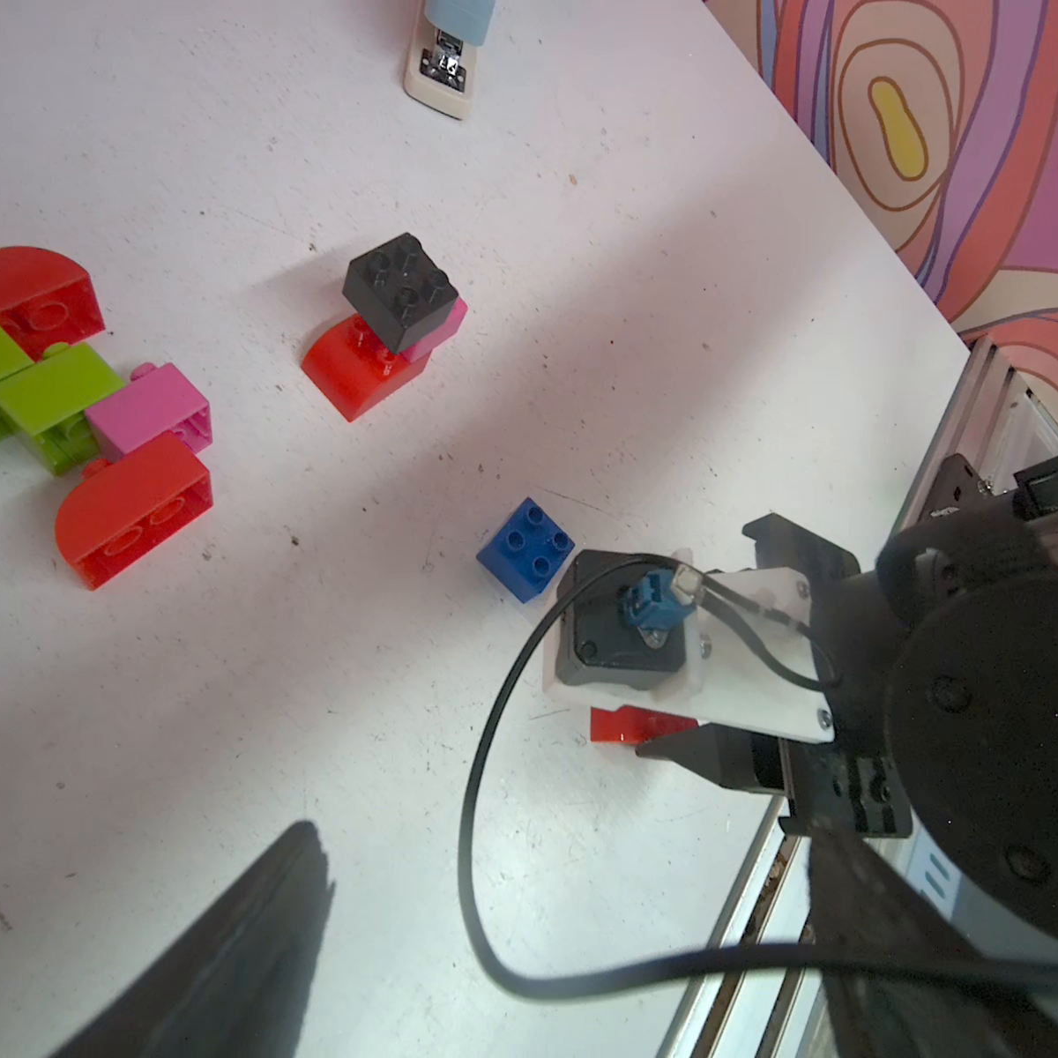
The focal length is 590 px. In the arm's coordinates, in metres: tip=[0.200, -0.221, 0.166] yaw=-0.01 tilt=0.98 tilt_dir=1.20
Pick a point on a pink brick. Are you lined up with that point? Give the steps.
Pink brick: pixel (155, 406)
Spot straight below the gripper: (367, 826)
Gap right in the picture ~ -0.093 m
Gap up in the picture ~ 0.124 m
Picture right, in the arm's axes = (cos(yaw), sin(yaw)) = (cos(-0.01), sin(-0.01)) = (1.000, -0.010)
Picture up, in the arm's axes = (-sin(yaw), cos(yaw)) = (0.010, 1.000)
Move = gap right * picture right + gap up * picture up = -0.093 * (1.000, -0.010) + 0.124 * (0.010, 1.000) = (-0.092, 0.125) m
New position = tip + move = (0.200, -0.221) + (-0.092, 0.125) = (0.108, -0.096) m
Length of the move = sqrt((-0.092)**2 + 0.125**2) = 0.155 m
Lined up (within 0.02 m)? 0.155 >= 0.02, so no
